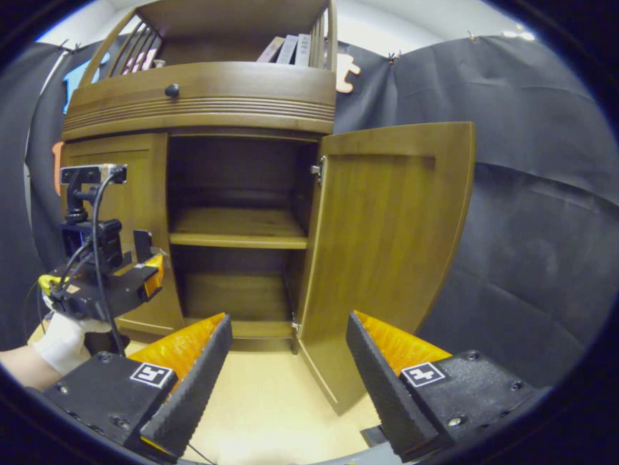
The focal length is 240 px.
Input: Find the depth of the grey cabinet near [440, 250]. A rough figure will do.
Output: Not found.
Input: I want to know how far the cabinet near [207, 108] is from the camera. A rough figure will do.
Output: 29 centimetres.
